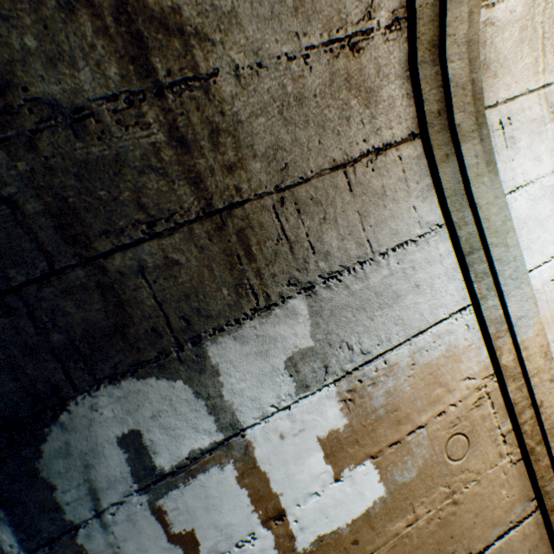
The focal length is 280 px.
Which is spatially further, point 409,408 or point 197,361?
point 409,408

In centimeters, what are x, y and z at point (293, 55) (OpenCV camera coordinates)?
(4, -62, 78)

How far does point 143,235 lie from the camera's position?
0.78 metres

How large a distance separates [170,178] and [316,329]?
0.64m

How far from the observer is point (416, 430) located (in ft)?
3.43

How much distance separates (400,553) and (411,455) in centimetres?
38

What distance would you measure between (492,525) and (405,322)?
0.97 metres

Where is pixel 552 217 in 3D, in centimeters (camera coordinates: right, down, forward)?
(116, -25, 116)

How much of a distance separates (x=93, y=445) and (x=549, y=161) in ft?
6.37

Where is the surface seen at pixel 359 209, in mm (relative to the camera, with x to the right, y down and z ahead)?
(283, -233, 948)

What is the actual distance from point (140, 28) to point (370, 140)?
70 centimetres

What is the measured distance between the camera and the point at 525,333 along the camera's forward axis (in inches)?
42.1

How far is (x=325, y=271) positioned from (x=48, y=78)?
0.86m

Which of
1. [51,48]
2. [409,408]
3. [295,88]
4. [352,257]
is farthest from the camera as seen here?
[409,408]

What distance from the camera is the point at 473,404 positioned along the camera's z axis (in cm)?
110

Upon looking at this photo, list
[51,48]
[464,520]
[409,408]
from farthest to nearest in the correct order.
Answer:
[464,520] > [409,408] > [51,48]

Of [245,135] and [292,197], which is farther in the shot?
[292,197]

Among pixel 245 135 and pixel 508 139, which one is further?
pixel 508 139

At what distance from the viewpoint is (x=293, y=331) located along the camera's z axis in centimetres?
92

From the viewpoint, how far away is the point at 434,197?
3.35 ft

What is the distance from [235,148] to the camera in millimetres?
806

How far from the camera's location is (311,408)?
3.09ft

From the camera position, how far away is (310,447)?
0.95 meters
